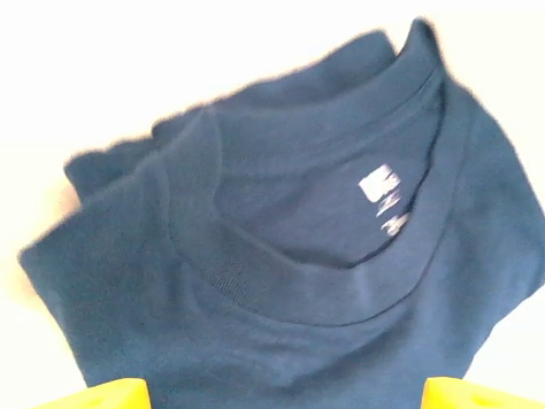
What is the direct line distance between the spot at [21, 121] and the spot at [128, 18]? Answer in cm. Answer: 6.6cm.
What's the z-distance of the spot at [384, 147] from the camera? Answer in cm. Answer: 21.6cm.
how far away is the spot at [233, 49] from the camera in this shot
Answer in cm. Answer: 22.5cm.
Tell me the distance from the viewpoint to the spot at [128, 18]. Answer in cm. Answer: 20.2cm.
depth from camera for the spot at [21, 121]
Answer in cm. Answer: 17.1cm.
